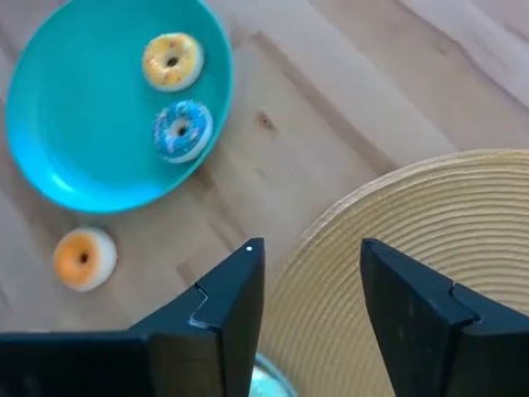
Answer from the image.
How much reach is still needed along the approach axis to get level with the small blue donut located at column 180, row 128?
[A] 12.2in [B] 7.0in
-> B
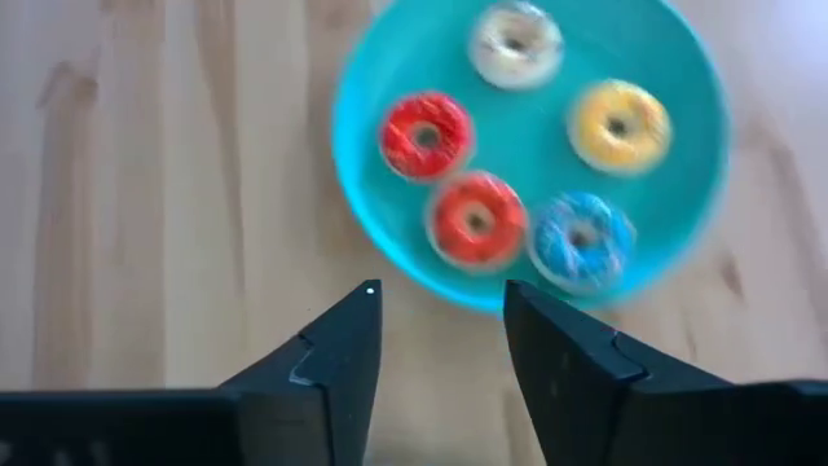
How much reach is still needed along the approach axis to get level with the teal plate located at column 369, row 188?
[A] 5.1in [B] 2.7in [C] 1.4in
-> A
